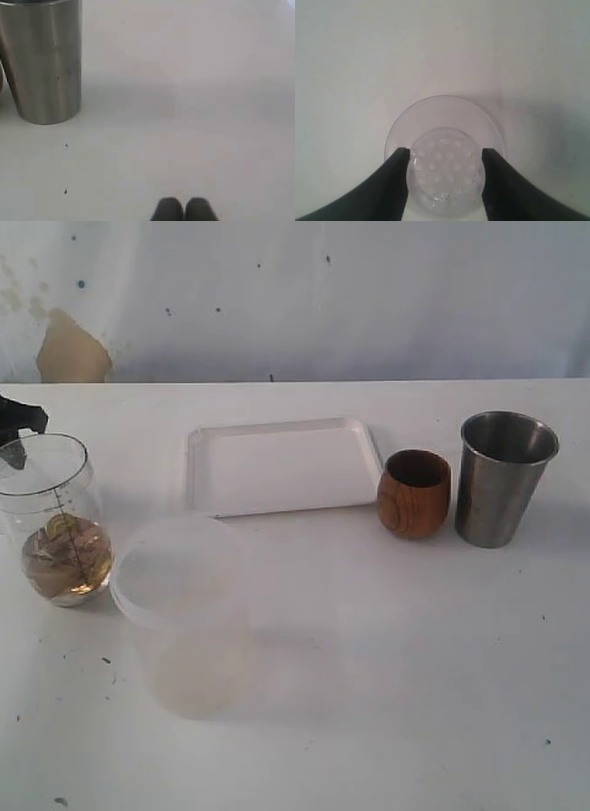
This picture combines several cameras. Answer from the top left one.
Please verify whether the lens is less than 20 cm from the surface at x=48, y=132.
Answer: no
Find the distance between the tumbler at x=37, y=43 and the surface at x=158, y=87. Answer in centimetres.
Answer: Estimated: 17.0 cm.
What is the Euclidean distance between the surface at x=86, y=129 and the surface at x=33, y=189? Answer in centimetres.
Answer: Straight line: 8.9 cm.
